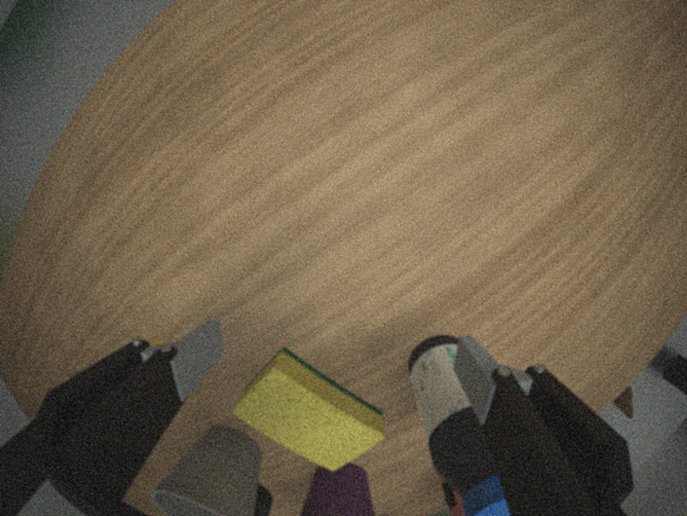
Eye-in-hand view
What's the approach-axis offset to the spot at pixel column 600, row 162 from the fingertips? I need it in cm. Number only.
7.2
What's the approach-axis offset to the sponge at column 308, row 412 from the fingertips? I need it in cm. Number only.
4.2
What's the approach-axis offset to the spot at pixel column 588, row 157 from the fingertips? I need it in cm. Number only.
7.2
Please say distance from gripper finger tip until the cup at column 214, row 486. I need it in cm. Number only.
16.5
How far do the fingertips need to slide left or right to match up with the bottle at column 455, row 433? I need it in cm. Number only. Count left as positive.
-5.4
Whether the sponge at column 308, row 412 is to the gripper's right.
No
